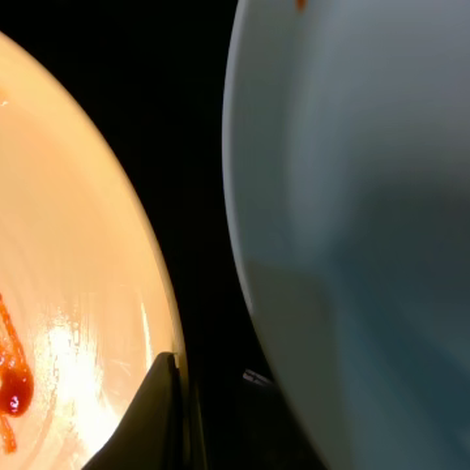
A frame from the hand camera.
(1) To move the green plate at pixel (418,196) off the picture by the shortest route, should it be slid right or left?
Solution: right
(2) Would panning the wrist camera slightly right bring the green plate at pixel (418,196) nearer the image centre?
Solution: yes
